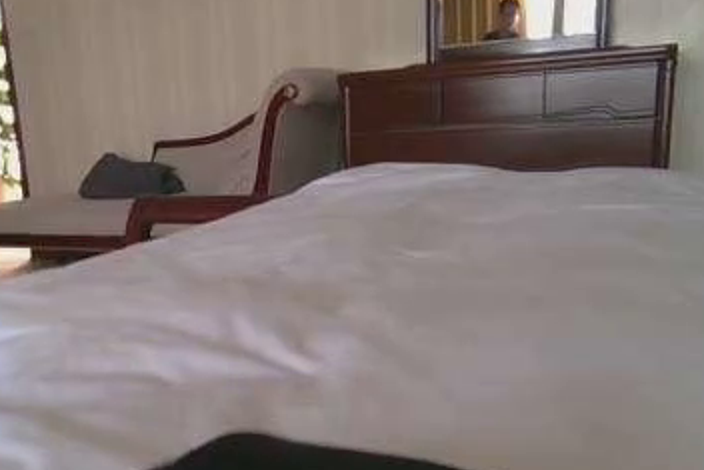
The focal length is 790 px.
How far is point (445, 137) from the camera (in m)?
2.886
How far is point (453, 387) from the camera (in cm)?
41.4
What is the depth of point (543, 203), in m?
0.926
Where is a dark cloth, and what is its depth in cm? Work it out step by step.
Pixel: (115, 177)
Edges: (87, 176), (177, 176)
Span in pixels = 177 - 87 = 90 px
Real span ≈ 43.1 cm
Distance = focal length · real span / span in pixels = 790 · 43.1 / 90 = 378.3 cm
